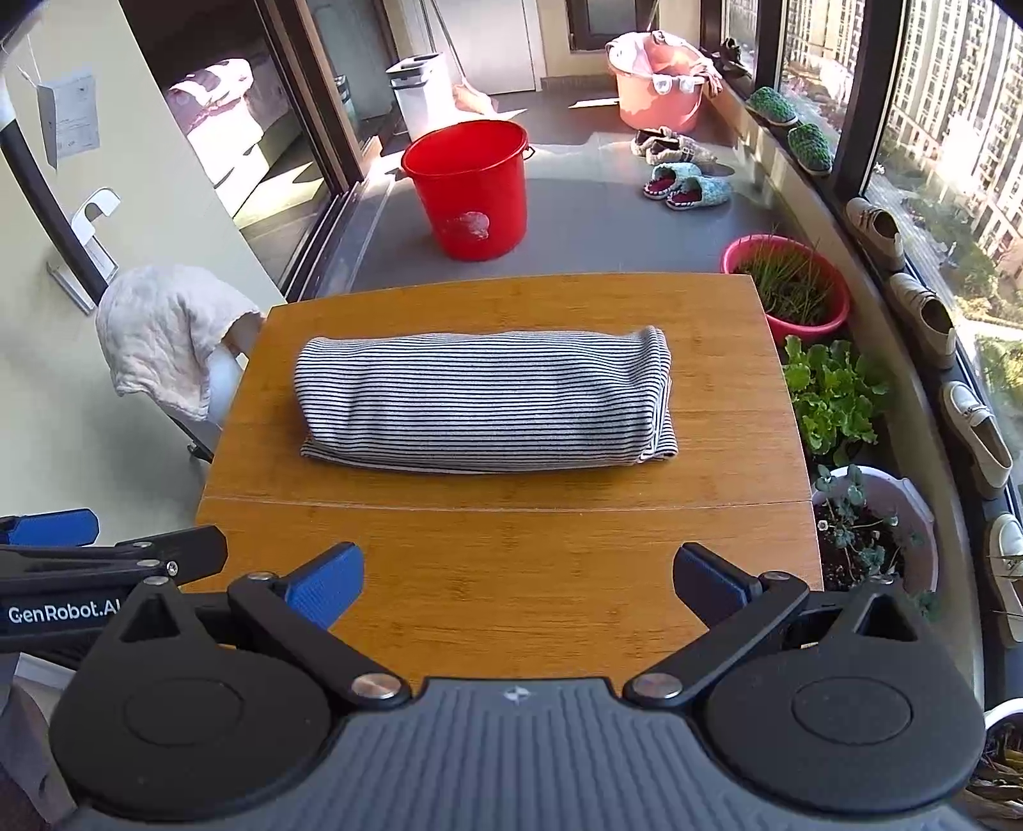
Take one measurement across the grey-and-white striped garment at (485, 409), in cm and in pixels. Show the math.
True size ~ 11.5 cm
Opposite edges: (483, 335), (488, 471)
Apparent size = sqrt((488 - 483)**2 + (471 - 335)**2) = 136 px
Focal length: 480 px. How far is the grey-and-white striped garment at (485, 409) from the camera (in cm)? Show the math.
Distance from the camera = focal length * true size / apparent size = 480 * 11.5 / 136 = 40.6 cm
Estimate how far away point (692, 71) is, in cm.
138.5
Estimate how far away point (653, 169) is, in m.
1.374
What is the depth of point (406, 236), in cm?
141.2
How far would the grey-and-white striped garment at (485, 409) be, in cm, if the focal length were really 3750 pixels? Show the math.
Distance from the camera = focal length * true size / apparent size = 3750 * 11.5 / 136 = 317.1 cm
